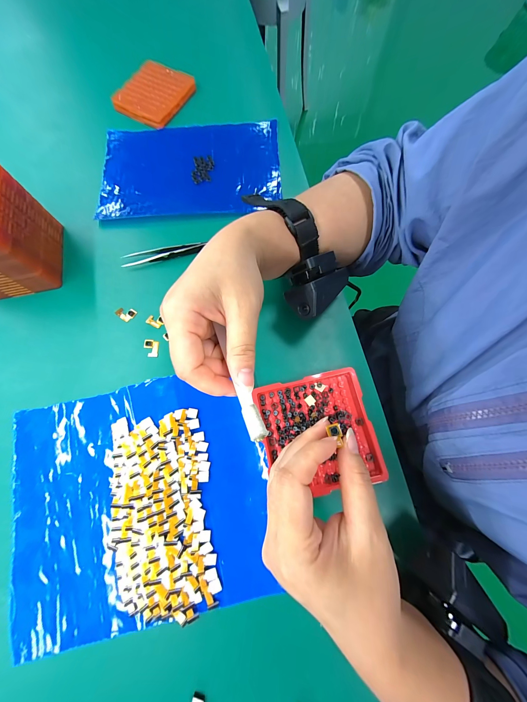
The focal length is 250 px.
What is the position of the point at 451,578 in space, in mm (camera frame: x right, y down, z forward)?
(126, 152, 166)

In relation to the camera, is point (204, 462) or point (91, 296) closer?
point (204, 462)

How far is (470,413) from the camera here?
18.9 cm

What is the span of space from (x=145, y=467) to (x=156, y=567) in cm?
7.8

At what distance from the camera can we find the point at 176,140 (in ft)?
1.063

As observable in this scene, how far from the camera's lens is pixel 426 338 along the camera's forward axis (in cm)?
25.0

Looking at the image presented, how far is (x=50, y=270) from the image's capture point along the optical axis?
0.265m

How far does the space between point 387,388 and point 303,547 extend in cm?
24.0

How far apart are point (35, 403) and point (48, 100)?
1.400 ft

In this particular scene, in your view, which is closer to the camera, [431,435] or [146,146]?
[431,435]

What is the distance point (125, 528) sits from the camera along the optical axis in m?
0.213

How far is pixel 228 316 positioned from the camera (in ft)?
0.520

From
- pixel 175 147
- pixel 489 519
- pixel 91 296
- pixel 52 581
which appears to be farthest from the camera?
pixel 175 147

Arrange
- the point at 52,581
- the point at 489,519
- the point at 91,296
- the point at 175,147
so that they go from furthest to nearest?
the point at 175,147 → the point at 91,296 → the point at 52,581 → the point at 489,519

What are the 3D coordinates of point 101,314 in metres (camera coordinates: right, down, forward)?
(-0.173, -0.039, 0.265)

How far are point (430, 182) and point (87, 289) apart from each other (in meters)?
0.347

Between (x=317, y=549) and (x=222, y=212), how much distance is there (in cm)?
31.8

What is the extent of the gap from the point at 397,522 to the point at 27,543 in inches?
12.50

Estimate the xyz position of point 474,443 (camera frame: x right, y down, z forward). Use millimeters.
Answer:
(158, 69, 186)

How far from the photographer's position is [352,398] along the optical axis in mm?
236

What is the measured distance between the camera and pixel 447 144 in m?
0.192

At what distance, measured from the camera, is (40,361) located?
253 millimetres
